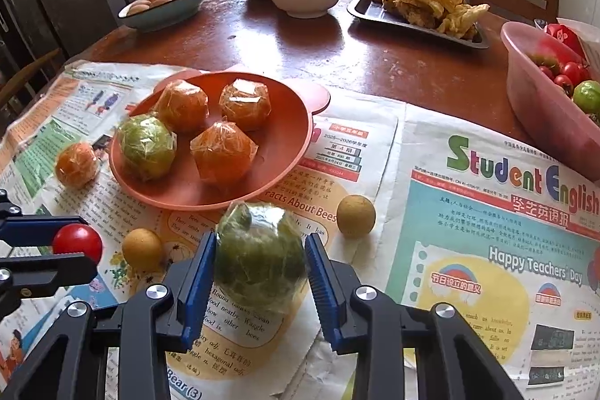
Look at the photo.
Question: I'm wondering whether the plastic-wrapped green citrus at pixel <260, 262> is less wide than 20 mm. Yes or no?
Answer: No.

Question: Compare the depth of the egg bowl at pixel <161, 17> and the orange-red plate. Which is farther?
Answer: The egg bowl.

